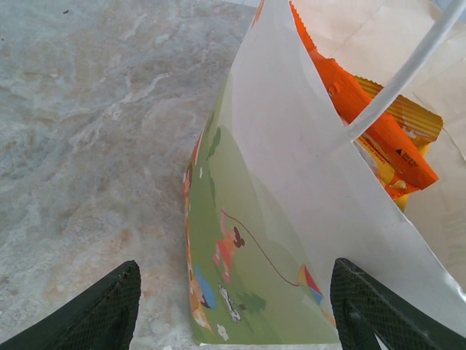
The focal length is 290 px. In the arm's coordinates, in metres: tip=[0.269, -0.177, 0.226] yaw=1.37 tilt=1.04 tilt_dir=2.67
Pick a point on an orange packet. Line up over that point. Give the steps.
Orange packet: at (348, 96)
Going straight down, the gripper lands at: (144, 311)
Gap right in the picture ≈ 0.059 m
Gap up in the picture ≈ 0.090 m
Picture right, in the arm's axes = (cos(yaw), sin(yaw)) = (cos(1.37), sin(1.37)) = (0.199, 0.980)
Picture up, in the arm's axes = (-sin(yaw), cos(yaw)) = (-0.980, 0.199)
Move = gap right × picture right + gap up × picture up = 0.059 × (0.199, 0.980) + 0.090 × (-0.980, 0.199) = (-0.076, 0.076) m
Target = tip + move = (0.269, -0.177) + (-0.076, 0.076) = (0.193, -0.101) m
Length of the move = √((-0.076)² + 0.076²) = 0.107 m
Lined up before moving (within 0.02 m)? 0.107 ≥ 0.02, so no
